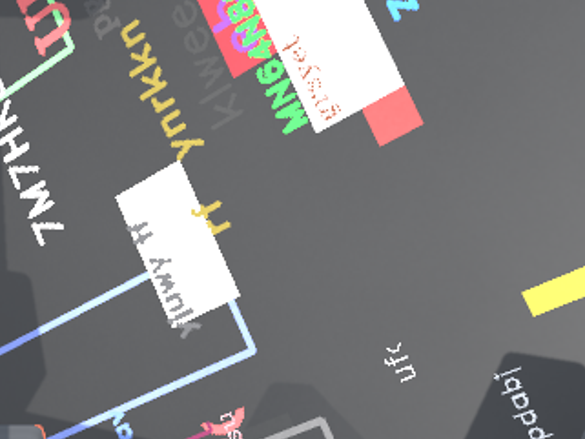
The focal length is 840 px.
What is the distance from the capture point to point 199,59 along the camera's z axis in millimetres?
132

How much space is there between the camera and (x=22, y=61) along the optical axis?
5.62 inches

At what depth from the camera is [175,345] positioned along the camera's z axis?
0.135 meters

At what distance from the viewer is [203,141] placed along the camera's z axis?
0.433 feet

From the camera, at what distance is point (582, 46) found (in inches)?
4.47

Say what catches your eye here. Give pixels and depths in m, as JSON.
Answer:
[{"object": "box", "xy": [321, 239], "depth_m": 0.126}]

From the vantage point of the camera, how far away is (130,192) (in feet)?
0.448
